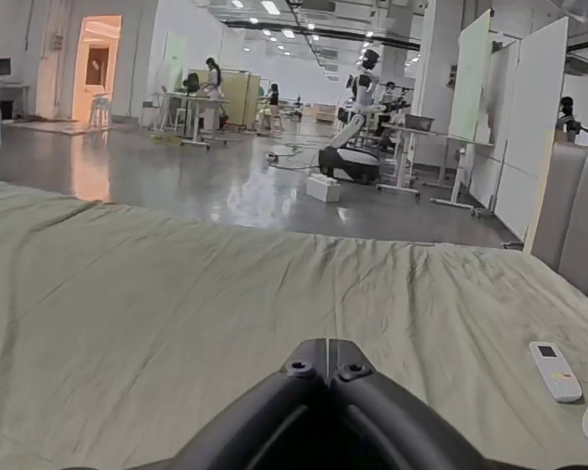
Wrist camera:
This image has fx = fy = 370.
Judging from the image, how far is point x=549, y=78 from point x=462, y=360 (feet)? A rough figure will do. Leave out the unit.
Answer: 9
Judging from the image, how far is point x=236, y=15 from point x=66, y=304 (feet)? A rough figure will do. Leave out the unit.
Answer: 25
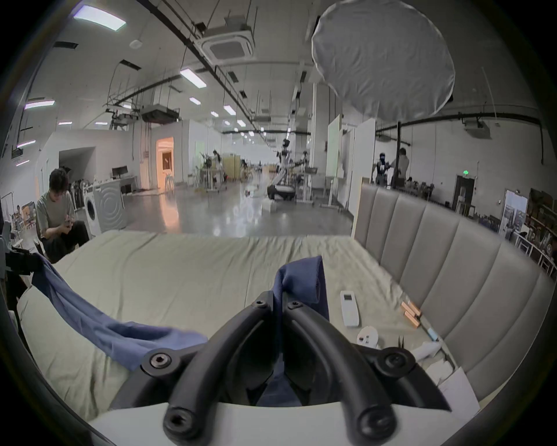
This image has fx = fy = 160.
Judging from the image, how far is point x=154, y=230 from point x=316, y=89 (feet)? A rough figure will do. Leave out the unit.
Answer: 21
Judging from the image, how far is point x=211, y=308 from point x=207, y=124 (feet)? A rough figure will do. Leave out the unit.
Answer: 27
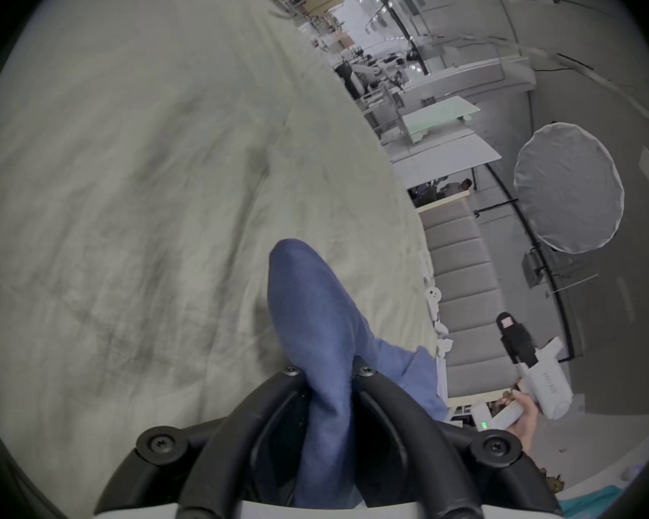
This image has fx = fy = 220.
Judging from the image, how far is point x=463, y=131 from point x=360, y=298 (feet)? A rough figure will do. Leave out the unit.
Answer: 13
Judging from the image, how far is point x=480, y=363 from point x=183, y=232 (feet)? A rough figure will do. Leave out the unit.
Answer: 4
